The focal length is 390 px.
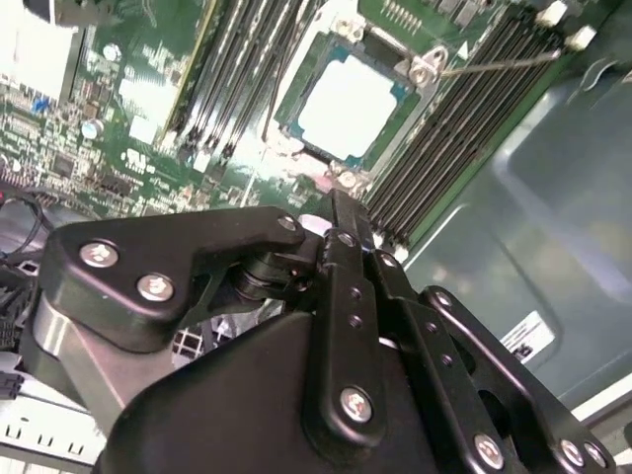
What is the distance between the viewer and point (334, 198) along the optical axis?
15.4 centimetres

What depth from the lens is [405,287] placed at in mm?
117

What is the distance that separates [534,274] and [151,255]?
0.539 feet

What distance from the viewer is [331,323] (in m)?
0.078

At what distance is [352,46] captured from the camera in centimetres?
19.9

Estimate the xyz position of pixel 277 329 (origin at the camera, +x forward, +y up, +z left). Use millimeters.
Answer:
(80, -19, 7)

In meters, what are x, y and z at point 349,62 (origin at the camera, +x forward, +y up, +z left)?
(0.200, 0.089, -0.018)

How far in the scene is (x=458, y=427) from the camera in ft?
0.222

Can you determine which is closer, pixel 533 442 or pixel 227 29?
pixel 533 442

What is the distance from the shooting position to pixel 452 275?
0.737 feet

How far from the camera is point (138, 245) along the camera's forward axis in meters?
0.075

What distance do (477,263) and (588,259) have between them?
60 millimetres

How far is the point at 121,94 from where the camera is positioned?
0.213 metres

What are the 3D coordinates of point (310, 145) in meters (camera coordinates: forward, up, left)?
(0.226, 0.052, 0.002)

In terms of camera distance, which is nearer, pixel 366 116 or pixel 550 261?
pixel 550 261

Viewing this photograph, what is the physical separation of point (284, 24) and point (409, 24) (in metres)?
0.063

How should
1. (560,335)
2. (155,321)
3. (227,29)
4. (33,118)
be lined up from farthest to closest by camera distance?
1. (33,118)
2. (227,29)
3. (560,335)
4. (155,321)

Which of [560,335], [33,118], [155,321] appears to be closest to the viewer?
[155,321]

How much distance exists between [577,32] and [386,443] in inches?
8.36

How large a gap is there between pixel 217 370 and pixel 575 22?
0.221m

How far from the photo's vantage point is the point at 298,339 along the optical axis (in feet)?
0.262

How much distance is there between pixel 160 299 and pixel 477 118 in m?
0.211

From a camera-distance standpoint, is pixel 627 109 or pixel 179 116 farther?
pixel 179 116
